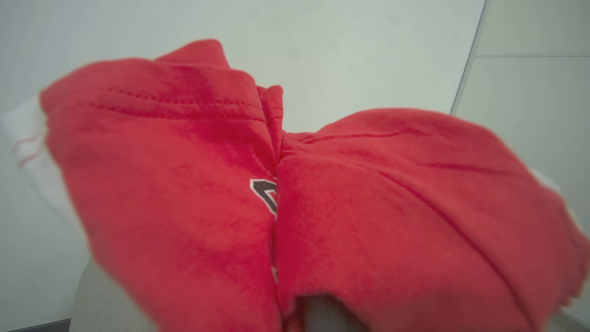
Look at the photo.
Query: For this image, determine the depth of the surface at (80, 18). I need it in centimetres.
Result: 36.3 cm
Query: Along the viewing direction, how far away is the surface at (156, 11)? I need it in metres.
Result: 0.398 m
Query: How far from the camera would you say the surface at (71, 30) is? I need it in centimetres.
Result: 36.2 cm
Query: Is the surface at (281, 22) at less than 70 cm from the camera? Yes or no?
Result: yes
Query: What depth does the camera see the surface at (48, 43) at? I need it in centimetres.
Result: 35.5 cm
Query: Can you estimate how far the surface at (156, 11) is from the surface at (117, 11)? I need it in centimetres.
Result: 6.6 cm
